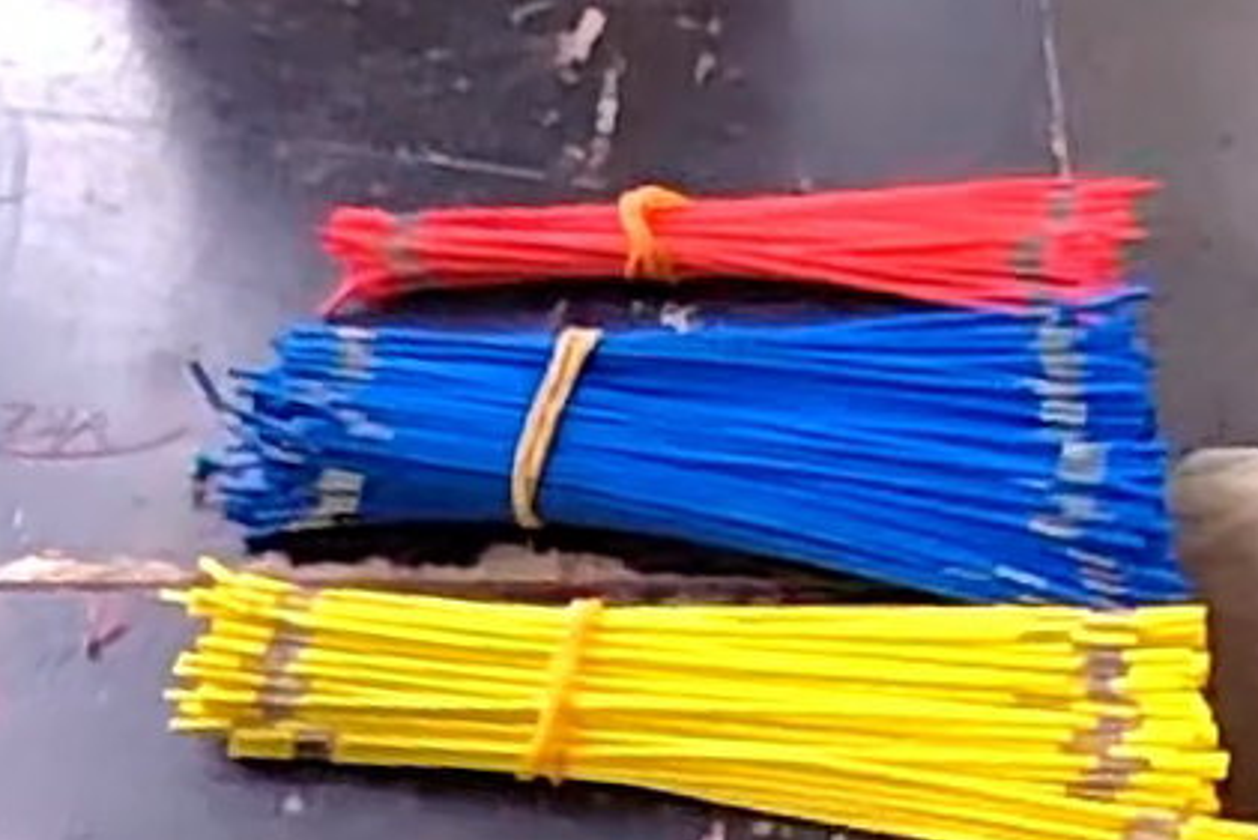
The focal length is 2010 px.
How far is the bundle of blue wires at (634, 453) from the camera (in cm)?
53.3
